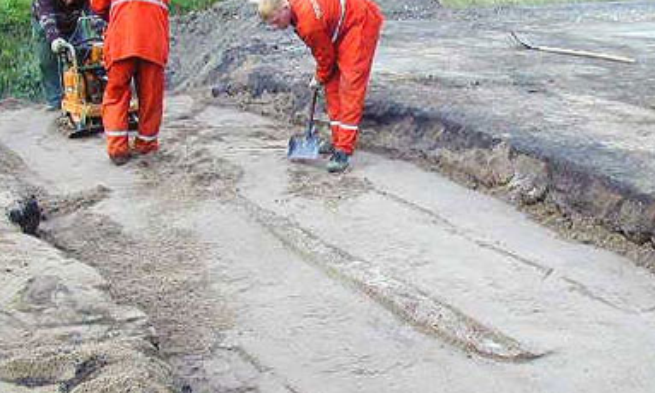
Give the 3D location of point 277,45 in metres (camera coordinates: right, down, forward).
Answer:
(-0.53, -1.62, 11.05)

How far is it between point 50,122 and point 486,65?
4123mm

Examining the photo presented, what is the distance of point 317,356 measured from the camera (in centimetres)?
445

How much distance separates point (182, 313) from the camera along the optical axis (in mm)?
4984

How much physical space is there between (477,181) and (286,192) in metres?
1.28

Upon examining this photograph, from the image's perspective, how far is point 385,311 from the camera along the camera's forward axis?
4.88 metres

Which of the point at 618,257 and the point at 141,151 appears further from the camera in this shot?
the point at 141,151

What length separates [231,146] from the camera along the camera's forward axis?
8097mm

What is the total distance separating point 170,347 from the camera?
4.63 m

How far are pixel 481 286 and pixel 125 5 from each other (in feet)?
12.2

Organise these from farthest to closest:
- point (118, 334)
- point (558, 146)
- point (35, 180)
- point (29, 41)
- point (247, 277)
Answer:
point (29, 41), point (35, 180), point (558, 146), point (247, 277), point (118, 334)

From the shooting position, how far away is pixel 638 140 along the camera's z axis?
6530 mm

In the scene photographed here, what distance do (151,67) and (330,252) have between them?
2.68 m

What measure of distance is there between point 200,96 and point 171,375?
22.7 feet

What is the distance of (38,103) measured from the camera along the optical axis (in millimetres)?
11189

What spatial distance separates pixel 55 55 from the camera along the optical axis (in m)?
9.60

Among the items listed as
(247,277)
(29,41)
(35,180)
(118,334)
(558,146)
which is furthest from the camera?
(29,41)

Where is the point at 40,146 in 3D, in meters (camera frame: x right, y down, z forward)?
(-2.40, -0.42, 8.75)

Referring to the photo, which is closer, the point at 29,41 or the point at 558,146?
the point at 558,146

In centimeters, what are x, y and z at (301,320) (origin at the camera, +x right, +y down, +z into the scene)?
(-12, 58, 483)

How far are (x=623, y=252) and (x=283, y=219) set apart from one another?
2.05 metres

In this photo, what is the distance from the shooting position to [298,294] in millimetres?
5131

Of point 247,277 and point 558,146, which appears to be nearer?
point 247,277
